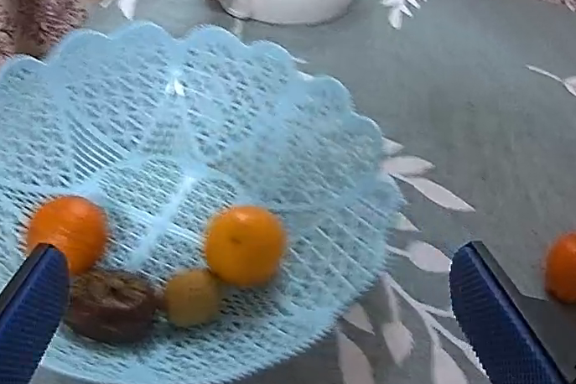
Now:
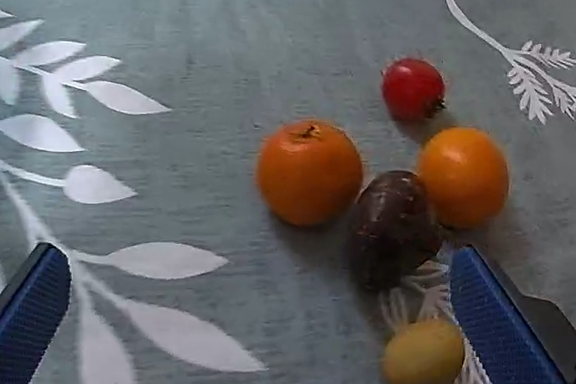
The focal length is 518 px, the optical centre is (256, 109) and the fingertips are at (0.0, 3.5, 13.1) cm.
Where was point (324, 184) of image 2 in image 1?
out of view
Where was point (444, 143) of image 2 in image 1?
out of view
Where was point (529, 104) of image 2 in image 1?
out of view
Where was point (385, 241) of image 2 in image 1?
out of view
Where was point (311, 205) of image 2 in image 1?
out of view
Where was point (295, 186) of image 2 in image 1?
out of view
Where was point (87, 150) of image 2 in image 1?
[420, 231]
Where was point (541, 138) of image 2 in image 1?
out of view
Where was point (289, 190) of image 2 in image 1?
[573, 278]
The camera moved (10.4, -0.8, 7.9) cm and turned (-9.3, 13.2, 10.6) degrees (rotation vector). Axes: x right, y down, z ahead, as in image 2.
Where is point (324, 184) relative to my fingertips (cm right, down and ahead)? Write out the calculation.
In image 1: out of view, so can't triangulate
Depth by eye ~ 17.8 cm
Right of the camera = (x - centre x) * depth / focal length = (324 - 256) * 17.8 / 518 = 2.3 cm
Down from the camera = (y - centre y) * depth / focal length = (184 - 109) * 17.8 / 518 = 2.6 cm
From the fingertips = (right, down, depth) - fingertips = (2.3, 2.6, 17.8) - (0.0, 3.5, 13.1) = (2.3, -0.9, 4.7) cm
Between the fingers? no
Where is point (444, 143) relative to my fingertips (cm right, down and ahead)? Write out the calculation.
In image 1: out of view, so can't triangulate
Depth by eye ~ 19.0 cm
Right of the camera ~ 7.3 cm
Down from the camera ~ 1.3 cm
From the fingertips = (right, down, depth) - fingertips = (7.3, 1.3, 19.0) - (0.0, 3.5, 13.1) = (7.3, -2.2, 5.9) cm
Between the fingers? no
